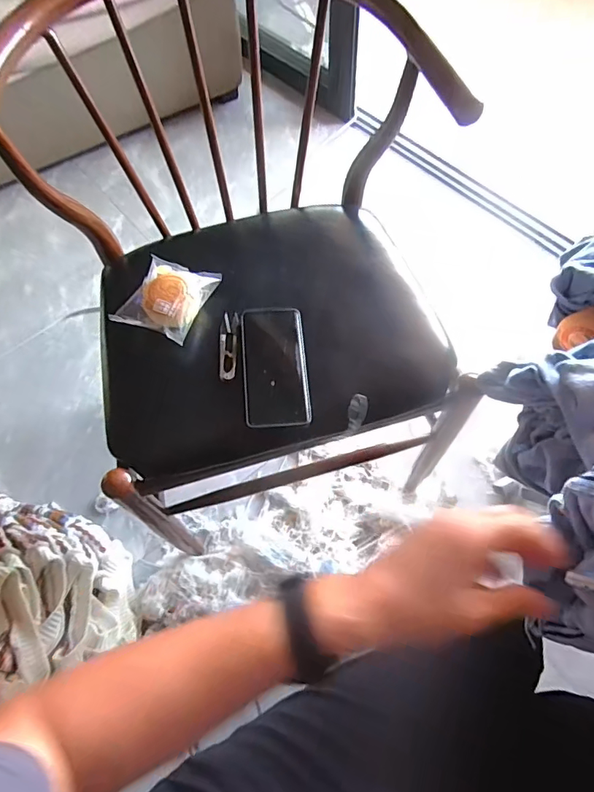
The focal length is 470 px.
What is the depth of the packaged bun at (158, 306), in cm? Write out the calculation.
Edges: (109, 318), (221, 276)
True span across the view: about 15.7 cm
Apparent span = sqrt((221 - 109)^2 + (318 - 276)^2) = 120 px
Distance from the camera = focal length * true span / apparent span = 470 * 15.7 / 120 = 61.5 cm
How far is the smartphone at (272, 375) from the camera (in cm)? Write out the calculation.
Edges: (272, 308), (279, 428)
True span across the view: about 14.9 cm
Apparent span = sqrt((279 - 272)^2 + (428 - 308)^2) = 120 px
Distance from the camera = focal length * true span / apparent span = 470 * 14.9 / 120 = 58.4 cm
